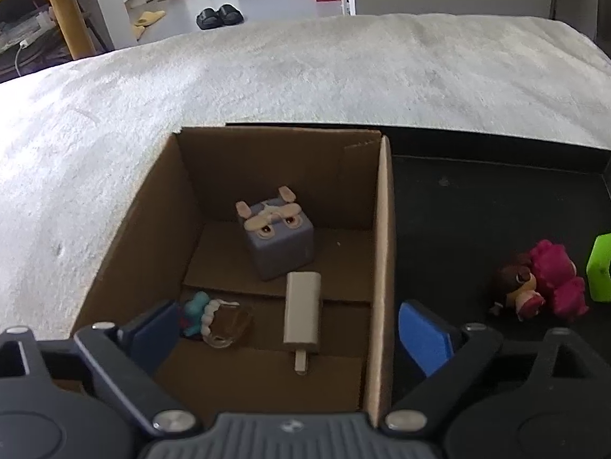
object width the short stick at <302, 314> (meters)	0.021
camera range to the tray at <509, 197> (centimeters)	32.1
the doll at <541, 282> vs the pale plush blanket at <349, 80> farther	pale plush blanket
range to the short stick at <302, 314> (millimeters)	233
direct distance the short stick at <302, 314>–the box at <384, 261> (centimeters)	6.9
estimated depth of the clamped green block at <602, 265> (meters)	0.232
